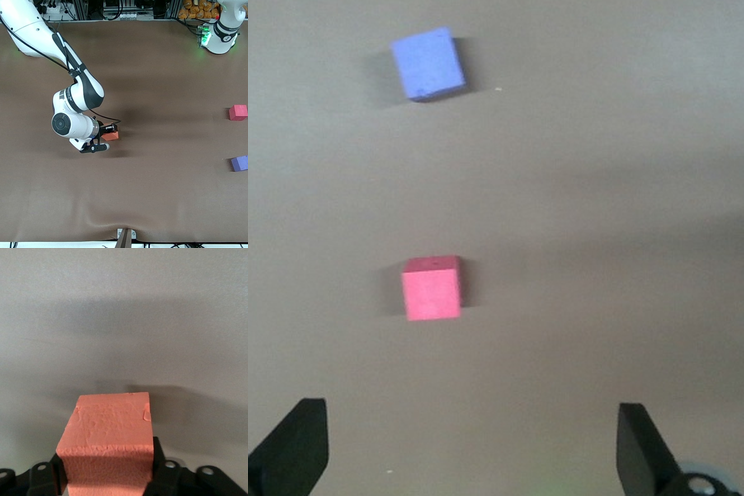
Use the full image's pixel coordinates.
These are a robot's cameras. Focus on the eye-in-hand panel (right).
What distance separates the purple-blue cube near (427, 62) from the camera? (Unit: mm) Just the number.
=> 510
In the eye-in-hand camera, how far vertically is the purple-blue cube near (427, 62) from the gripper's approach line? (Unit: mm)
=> up by 221
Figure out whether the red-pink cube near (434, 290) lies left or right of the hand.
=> left
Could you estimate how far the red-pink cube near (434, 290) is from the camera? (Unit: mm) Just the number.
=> 567
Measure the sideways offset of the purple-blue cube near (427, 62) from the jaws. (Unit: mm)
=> left by 70
